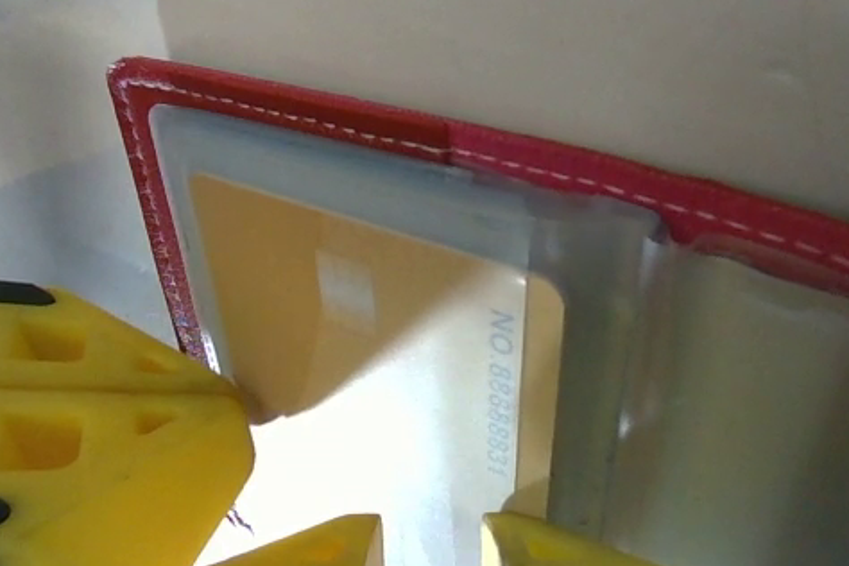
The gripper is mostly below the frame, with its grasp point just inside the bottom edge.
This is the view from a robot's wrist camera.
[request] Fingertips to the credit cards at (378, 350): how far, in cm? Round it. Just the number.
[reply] 3
